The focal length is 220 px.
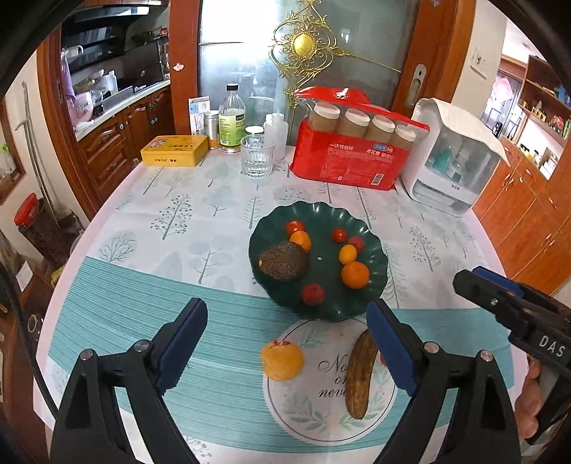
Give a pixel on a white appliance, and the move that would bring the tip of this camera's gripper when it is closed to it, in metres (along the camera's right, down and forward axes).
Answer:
(456,157), offset (0.455, -0.258, 0.283)

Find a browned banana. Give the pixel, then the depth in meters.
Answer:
[360, 373], 0.234 meters

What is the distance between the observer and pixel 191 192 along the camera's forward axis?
1.485 ft

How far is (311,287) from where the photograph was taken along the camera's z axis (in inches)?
12.18

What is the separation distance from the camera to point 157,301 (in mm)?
292

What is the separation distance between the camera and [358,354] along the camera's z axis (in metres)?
0.250

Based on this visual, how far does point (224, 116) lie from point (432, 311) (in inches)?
25.67

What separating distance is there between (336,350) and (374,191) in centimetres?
42.3

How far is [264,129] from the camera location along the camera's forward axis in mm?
519

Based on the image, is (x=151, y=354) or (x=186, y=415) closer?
(x=151, y=354)

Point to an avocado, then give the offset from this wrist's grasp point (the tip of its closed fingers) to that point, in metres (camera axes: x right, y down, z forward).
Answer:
(283, 261), offset (-0.001, -0.008, 0.172)

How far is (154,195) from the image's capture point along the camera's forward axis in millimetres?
437

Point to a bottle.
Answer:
(232, 119)

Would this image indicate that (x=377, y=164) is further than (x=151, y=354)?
Yes

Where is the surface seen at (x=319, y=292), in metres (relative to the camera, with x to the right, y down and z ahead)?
(0.050, 0.072, 0.305)

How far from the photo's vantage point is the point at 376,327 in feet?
0.323

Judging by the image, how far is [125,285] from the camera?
0.296 m

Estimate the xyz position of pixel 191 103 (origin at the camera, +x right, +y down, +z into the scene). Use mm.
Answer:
(-276, -412, 514)

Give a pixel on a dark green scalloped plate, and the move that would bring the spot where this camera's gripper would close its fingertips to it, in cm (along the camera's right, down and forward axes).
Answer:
(371, 257), offset (15.9, -0.6, 24.7)

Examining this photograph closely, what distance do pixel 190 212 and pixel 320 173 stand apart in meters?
0.310

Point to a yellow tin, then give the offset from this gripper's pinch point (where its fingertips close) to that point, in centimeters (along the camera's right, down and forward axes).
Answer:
[175, 151], offset (-28.0, -26.9, 35.2)

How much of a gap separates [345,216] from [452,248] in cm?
31.8

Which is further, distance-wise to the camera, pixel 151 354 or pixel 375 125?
pixel 375 125
